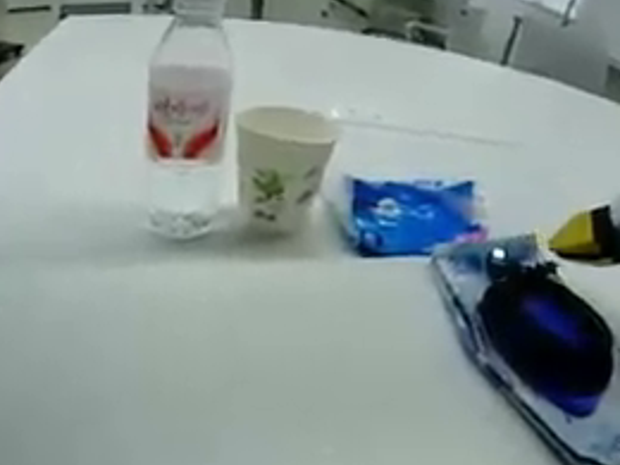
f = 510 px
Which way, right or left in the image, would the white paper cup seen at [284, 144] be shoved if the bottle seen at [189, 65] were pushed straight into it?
Right.

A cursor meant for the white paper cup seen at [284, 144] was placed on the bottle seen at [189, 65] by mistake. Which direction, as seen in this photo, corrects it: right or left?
Right.

